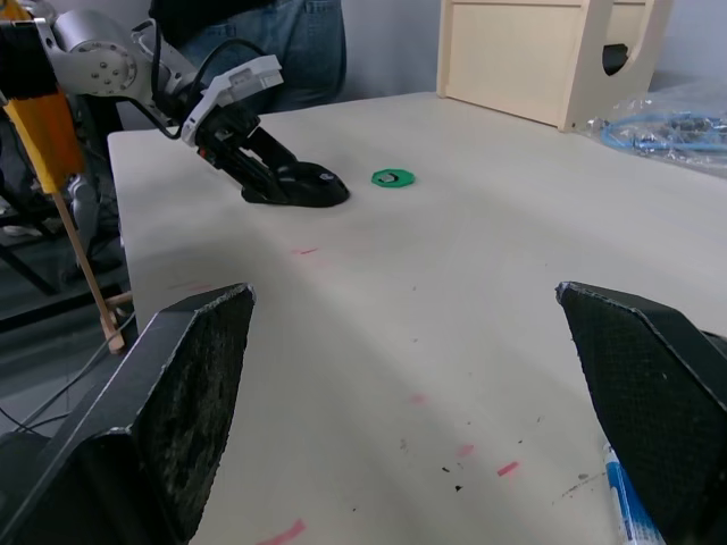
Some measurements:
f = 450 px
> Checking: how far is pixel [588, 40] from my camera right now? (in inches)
22.0 in
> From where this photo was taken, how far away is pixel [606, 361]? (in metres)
0.084 m
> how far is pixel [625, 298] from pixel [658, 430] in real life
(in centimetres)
2.4 cm
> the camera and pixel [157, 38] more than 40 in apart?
no
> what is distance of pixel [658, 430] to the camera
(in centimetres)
6.9 cm
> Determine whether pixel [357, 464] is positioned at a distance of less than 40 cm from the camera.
yes
